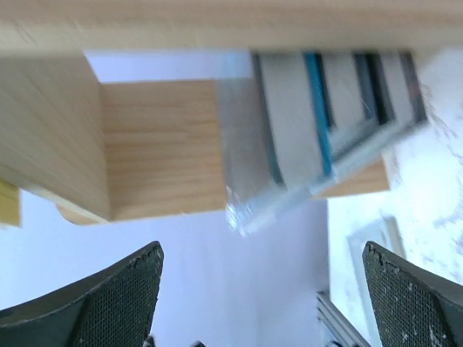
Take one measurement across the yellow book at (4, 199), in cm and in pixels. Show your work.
True size: about 2.8 cm
Edges: (4, 181), (4, 224)
Size in pixels = 224 - 181 = 43 px
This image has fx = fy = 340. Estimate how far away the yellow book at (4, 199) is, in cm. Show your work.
Distance = focal length * true size / size in pixels = 340 * 2.8 / 43 = 22.1 cm
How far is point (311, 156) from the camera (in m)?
0.129
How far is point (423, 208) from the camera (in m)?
0.465
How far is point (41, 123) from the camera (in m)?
0.257
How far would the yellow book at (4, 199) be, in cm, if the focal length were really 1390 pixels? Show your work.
Distance = focal length * true size / size in pixels = 1390 * 2.8 / 43 = 90.5 cm
